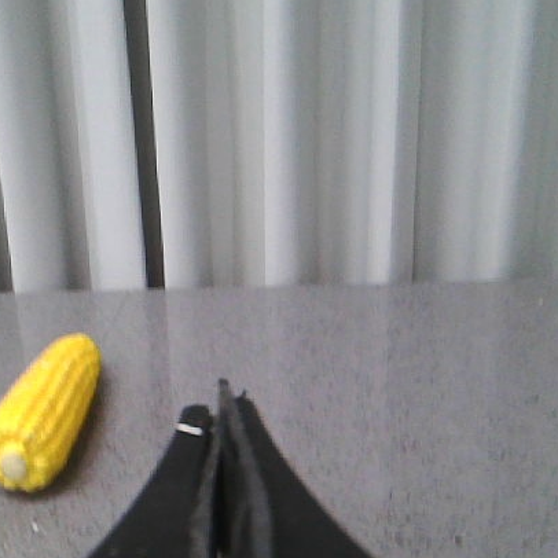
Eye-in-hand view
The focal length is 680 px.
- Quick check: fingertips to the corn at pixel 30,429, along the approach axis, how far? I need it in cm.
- The corn at pixel 30,429 is 22.7 cm ahead.
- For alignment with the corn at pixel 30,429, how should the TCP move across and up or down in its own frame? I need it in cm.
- Aligning the claw with the corn at pixel 30,429 in the gripper's own frame takes 10.5 cm to the left and 14.7 cm down.
